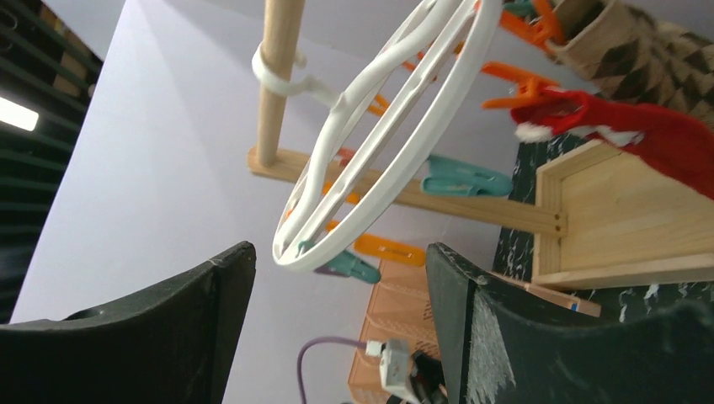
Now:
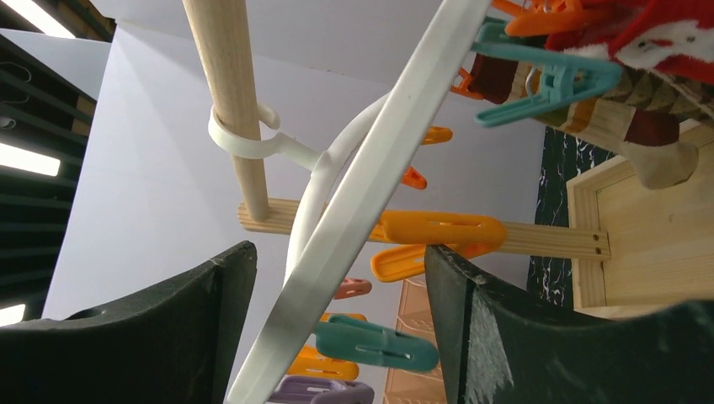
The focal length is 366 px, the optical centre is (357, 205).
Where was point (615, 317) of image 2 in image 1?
[565, 281]
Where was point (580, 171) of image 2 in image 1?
[550, 160]
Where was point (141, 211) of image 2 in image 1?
[143, 158]
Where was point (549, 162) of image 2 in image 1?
[524, 153]
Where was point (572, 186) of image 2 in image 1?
[541, 172]
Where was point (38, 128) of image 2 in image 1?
[19, 78]
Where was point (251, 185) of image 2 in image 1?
[270, 125]
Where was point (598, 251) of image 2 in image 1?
[557, 228]
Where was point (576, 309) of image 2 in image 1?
[534, 277]
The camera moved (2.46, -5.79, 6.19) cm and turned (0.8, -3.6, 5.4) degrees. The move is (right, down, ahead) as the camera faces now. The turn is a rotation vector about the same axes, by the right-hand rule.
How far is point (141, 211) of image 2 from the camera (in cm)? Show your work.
Match in image 1: (143, 158)
Lens distortion: small
With the camera's turn undone = (143, 158) rotated by (-0.8, 3.6, -5.4) degrees = (170, 183)
Disparity in x = 170 − 141 = 29 px
Pixels from centre = 170 − 357 = -187 px
Depth = (focal length × move right − pixels from centre × move ahead) / disparity = (366 × 2.46 − (-187) × 6.19) / 29 = (900.36 − (-1157.53)) / 29 = 2057.89 / 29 = 71.0 cm
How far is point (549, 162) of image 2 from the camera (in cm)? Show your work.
Match in image 1: (524, 153)
Lens distortion: small
With the camera's turn undone = (524, 153) rotated by (-0.8, 3.6, -5.4) degrees = (547, 140)
Disparity in y = 140 − 162 = -22 px
Pixels from centre = 140 − 205 = -65 px
Depth = (focal length × move down − pixels from centre × move ahead) / disparity = (366 × (-5.79) − (-65) × 6.19) / (-22) = (-2119.14 − (-402.35)) / (-22) = -1716.79 / (-22) = 78.0 cm
